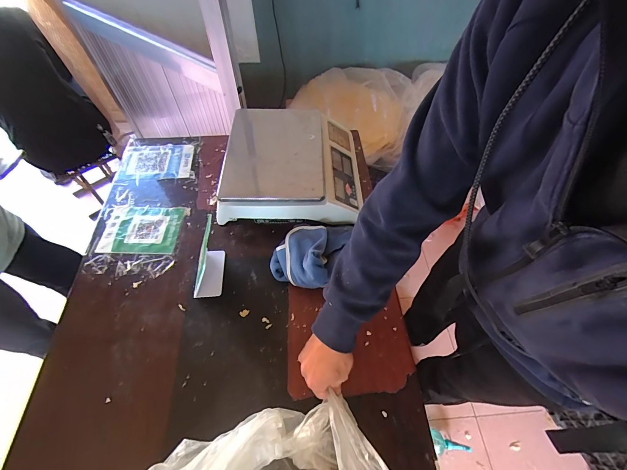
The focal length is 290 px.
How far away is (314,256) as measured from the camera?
0.578 m

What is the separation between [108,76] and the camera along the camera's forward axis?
143.7 cm

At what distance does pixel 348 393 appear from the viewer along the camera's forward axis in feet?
1.728

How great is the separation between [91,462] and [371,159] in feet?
3.777

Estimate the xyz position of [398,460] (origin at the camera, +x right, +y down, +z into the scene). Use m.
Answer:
(0.140, 0.369, 0.481)

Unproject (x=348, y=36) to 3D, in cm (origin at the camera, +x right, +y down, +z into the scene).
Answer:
(14.5, -82.8, 122.9)

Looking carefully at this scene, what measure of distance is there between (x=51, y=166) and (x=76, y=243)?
1.453 ft

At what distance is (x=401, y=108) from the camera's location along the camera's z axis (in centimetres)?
118.6

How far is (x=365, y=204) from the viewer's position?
0.407m

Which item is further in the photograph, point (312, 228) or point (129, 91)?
point (129, 91)

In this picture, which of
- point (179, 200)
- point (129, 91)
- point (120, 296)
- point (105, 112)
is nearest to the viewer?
point (120, 296)

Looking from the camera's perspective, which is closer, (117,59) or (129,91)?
(117,59)

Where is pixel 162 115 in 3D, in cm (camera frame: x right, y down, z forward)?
(-82.0, -65.1, 159.5)

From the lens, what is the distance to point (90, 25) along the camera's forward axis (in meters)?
1.029

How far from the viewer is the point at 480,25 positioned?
231mm

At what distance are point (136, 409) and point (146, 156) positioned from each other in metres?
0.631

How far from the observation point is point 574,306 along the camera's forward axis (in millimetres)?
204

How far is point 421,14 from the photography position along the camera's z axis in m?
1.212

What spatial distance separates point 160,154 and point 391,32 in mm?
1060

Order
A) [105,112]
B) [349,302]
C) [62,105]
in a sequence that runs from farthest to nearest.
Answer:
[105,112], [62,105], [349,302]

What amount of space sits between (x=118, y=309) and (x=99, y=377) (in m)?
0.124

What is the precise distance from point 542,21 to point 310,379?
1.530 feet

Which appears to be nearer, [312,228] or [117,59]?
[312,228]
